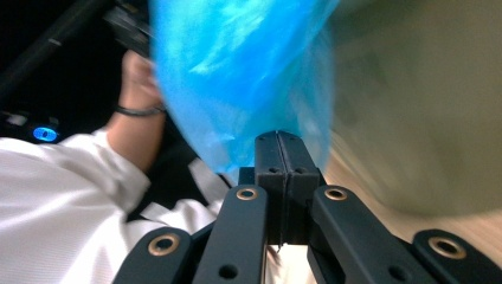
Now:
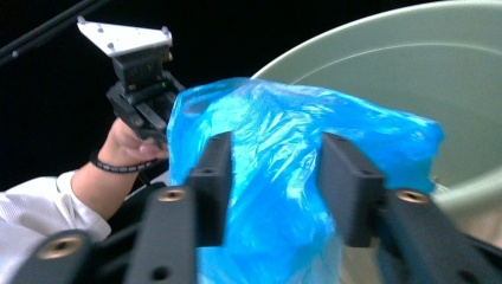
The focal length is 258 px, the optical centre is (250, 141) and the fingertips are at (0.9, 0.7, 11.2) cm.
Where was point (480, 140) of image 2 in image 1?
out of view
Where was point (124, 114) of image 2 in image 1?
[130, 36]
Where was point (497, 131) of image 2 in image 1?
out of view
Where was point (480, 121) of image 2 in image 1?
out of view
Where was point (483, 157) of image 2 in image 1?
out of view
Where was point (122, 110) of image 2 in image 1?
[126, 32]
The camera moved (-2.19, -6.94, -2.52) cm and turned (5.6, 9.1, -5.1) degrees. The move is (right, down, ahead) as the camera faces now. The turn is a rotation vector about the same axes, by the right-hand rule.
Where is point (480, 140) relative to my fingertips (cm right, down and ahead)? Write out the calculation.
In image 1: out of view, so can't triangulate
Estimated depth: about 20.1 cm
Right of the camera: about 18.1 cm
Down from the camera: about -0.1 cm
Offset = (right, down, depth) - fingertips = (18.1, -0.1, 20.1) - (0.9, 0.7, 11.2) = (17.2, -0.8, 8.9) cm
Is that point where the fingertips would close? no
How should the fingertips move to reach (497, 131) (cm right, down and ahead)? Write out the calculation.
In image 1: out of view, so can't triangulate
Estimated depth: about 18.4 cm
Right of the camera: about 17.8 cm
Down from the camera: about -0.7 cm
Offset = (right, down, depth) - fingertips = (17.8, -0.7, 18.4) - (0.9, 0.7, 11.2) = (16.9, -1.4, 7.2) cm
Is that point where the fingertips would close? no
